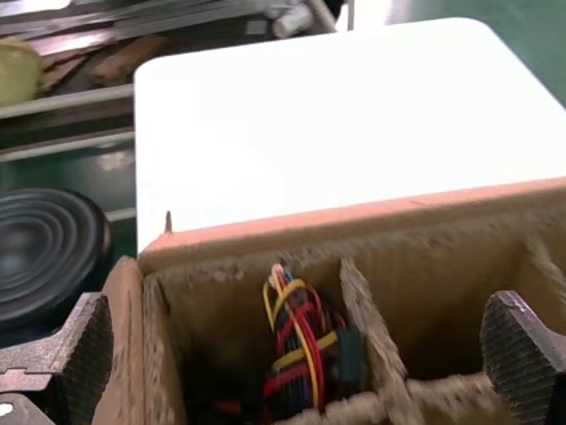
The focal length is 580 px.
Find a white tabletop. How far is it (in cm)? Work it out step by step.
Location: (353, 124)
Edges: (137, 156), (543, 86)
Size in pixels = √((543 - 137)² + (156 - 86)²) = 412 px
True size ≈ 58.9 cm
Distance = focal length · true size / size in pixels = 580 · 58.9 / 412 = 82.9 cm
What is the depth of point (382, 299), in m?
0.304
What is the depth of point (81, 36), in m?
1.695
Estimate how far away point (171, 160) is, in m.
0.784
